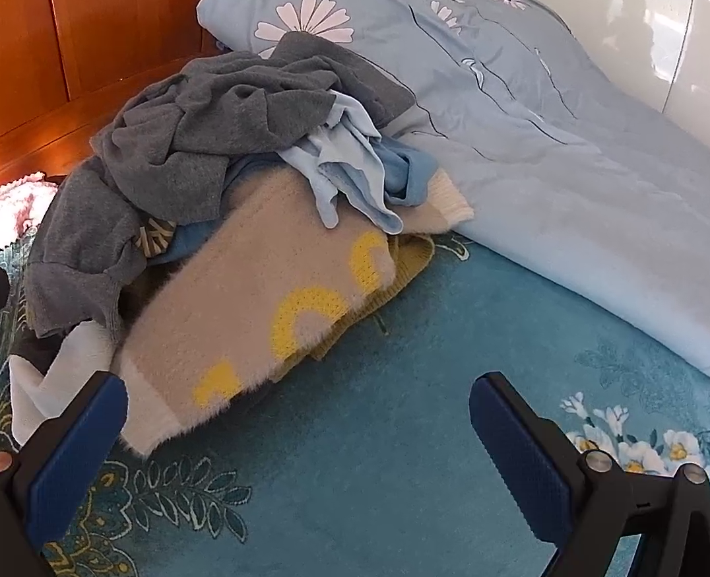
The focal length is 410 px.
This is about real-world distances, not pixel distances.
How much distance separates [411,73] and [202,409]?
20.48 inches

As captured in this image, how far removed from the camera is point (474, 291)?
0.444m

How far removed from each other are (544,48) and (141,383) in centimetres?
107.3

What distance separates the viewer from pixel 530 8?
91.5cm

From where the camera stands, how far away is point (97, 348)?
0.249 metres

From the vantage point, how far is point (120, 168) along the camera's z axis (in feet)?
0.779

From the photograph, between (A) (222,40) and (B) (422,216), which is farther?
(A) (222,40)

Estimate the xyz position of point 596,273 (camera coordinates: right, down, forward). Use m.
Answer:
(0.293, -0.012, 0.427)

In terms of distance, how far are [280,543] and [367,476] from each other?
0.085m

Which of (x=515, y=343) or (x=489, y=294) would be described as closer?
(x=515, y=343)

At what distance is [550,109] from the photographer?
73.0cm

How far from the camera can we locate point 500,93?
64.3 centimetres

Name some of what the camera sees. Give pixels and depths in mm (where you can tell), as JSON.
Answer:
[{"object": "grey sweater", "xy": [178, 146], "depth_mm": 242}, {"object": "light blue garment", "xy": [351, 160]}]

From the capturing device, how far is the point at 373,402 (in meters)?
0.343

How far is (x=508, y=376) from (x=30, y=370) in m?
0.430

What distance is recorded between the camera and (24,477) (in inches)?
2.17

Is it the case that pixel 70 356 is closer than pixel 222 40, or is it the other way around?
pixel 70 356

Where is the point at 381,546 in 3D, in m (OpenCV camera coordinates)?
(0.026, 0.191, 0.257)
